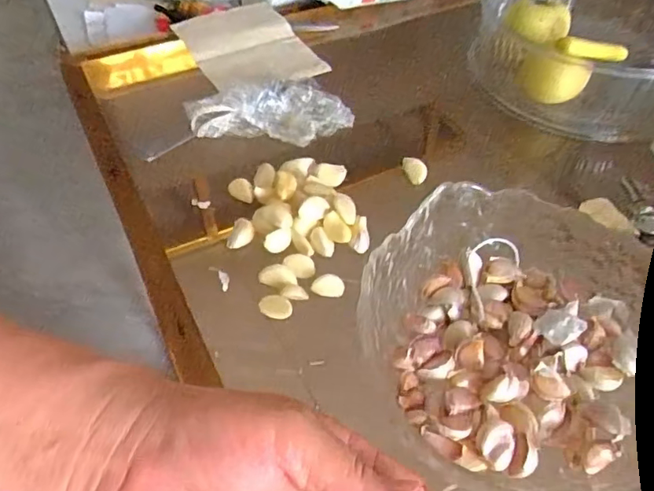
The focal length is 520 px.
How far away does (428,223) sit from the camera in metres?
0.350

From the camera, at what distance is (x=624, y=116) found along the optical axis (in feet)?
1.604

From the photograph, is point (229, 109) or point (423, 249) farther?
point (229, 109)

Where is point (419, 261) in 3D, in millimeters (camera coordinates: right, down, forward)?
(65, 11, 369)

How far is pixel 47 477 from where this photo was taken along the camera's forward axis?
0.203 m

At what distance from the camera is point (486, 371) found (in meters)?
0.327

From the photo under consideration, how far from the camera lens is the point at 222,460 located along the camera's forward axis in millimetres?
189

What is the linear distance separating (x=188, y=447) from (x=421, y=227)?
0.698 feet

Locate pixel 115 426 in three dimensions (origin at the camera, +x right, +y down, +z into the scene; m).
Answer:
(-0.082, 0.070, 0.203)

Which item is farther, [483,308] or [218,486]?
[483,308]

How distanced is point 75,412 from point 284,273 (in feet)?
0.641

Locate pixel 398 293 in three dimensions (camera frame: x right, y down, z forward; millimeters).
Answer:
(49, 33, 357)

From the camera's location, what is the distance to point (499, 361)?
0.330 meters

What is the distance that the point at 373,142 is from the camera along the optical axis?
91.1 cm

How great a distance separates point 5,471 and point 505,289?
0.296 m

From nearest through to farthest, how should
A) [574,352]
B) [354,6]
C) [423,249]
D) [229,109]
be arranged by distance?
1. [574,352]
2. [423,249]
3. [229,109]
4. [354,6]

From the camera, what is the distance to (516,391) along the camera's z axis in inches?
12.33

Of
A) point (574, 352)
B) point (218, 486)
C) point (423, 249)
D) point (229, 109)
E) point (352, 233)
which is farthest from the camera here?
point (229, 109)

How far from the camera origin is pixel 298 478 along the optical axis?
0.198m

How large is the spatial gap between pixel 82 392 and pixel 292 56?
1.589 ft

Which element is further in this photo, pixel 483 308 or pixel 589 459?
pixel 483 308

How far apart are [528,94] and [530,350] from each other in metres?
0.296

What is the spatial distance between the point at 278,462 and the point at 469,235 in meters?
0.227
